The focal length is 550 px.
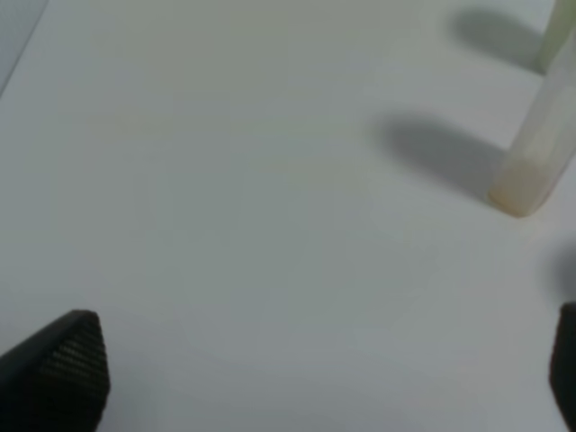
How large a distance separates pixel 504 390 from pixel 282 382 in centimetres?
13.2

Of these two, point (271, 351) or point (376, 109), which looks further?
point (376, 109)

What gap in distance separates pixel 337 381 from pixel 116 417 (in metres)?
0.13

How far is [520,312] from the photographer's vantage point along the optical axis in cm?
36.0

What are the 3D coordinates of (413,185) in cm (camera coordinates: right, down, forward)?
(10.0, -2.1, 43.2)

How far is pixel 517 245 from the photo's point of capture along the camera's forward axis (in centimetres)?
39.5

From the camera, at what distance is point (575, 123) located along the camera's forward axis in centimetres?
35.5

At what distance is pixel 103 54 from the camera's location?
0.54 m

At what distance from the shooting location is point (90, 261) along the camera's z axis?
384mm

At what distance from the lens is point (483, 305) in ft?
1.19

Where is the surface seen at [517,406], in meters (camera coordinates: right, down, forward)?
(0.134, 0.113, 0.321)

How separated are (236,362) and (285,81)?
28.1cm

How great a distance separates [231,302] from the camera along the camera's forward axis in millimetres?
364

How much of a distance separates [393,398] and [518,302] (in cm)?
11.1

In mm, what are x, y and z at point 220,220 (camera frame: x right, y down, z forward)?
(-49, 5, 408)

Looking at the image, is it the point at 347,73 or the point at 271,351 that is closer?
the point at 271,351

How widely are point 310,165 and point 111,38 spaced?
264 millimetres

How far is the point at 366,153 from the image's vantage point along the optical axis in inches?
17.92

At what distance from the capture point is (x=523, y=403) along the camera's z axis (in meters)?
0.32

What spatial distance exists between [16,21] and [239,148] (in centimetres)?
25.2
